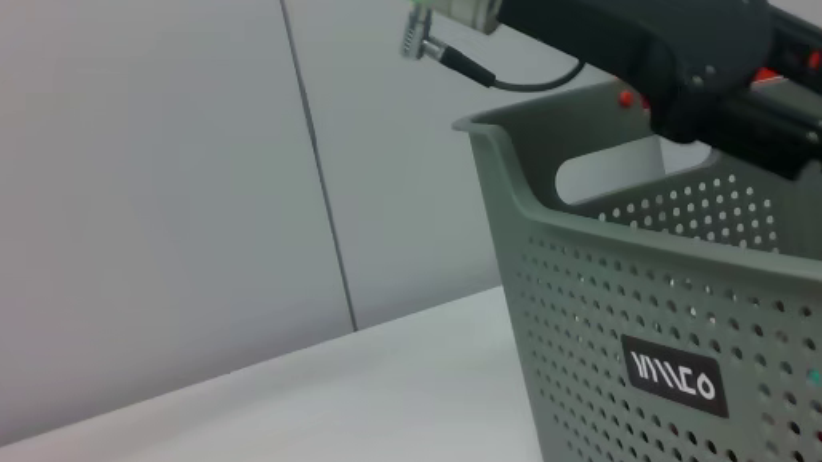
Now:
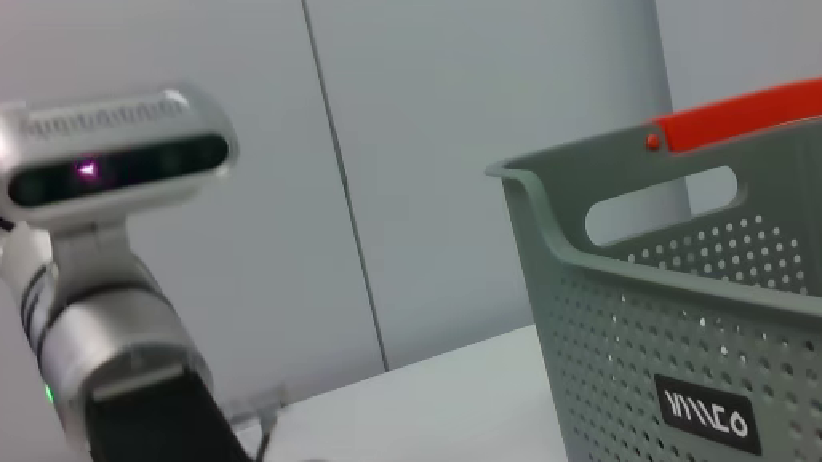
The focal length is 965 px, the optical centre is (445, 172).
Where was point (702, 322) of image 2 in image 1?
[672, 282]
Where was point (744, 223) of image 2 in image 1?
[717, 182]
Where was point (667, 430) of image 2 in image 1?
[633, 392]
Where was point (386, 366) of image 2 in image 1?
[355, 328]
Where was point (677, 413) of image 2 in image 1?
[643, 375]
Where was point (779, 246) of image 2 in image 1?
[752, 207]
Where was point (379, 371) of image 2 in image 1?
[347, 332]
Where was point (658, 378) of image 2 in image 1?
[624, 339]
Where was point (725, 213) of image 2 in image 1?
[698, 172]
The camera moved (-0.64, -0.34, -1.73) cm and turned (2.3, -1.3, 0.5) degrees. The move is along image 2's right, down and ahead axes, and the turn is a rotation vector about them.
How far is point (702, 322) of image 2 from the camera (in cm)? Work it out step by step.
Same point in image 1: (672, 282)
Lens distortion: small
Without the rotation = (672, 282) rotated by (-2.3, 1.3, -0.5) degrees = (698, 320)
Disparity in x = 698 - 702 = -4 px, too small to triangulate
Depth ≈ 36.4 cm
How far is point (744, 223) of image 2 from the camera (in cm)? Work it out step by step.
Same point in image 1: (717, 182)
Lens distortion: small
Without the rotation = (717, 182) rotated by (-2.3, 1.3, -0.5) degrees = (741, 218)
Disparity in y = 218 - 223 = -5 px, too small to triangulate
Depth ≈ 59.8 cm
